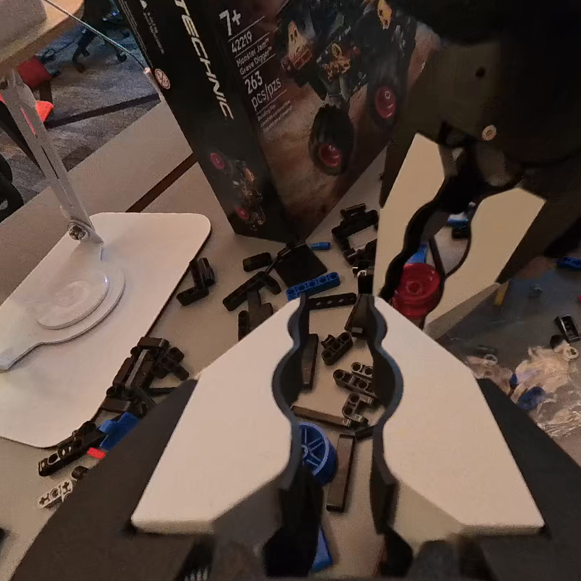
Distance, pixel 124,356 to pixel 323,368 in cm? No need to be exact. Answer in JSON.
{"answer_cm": 15}

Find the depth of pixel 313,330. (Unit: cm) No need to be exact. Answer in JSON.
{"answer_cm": 26}

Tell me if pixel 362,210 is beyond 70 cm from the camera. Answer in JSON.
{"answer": false}

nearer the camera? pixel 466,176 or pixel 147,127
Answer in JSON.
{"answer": "pixel 466,176"}

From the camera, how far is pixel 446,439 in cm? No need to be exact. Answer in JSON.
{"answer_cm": 7}

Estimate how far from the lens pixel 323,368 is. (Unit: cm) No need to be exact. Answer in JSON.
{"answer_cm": 24}

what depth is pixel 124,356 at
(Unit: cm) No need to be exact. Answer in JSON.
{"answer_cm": 29}

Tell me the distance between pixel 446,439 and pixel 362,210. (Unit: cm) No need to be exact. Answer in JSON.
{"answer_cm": 27}

